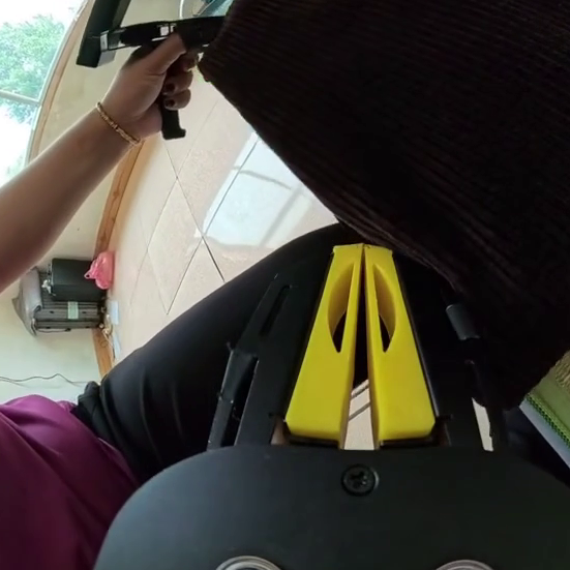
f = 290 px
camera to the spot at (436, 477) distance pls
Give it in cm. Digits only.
4.3
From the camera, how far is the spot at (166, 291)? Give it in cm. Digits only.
212.0
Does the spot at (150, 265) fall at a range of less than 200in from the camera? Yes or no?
yes
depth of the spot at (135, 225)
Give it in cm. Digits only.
265.5
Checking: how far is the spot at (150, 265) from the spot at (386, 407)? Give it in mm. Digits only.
2542
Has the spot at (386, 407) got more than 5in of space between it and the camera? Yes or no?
no
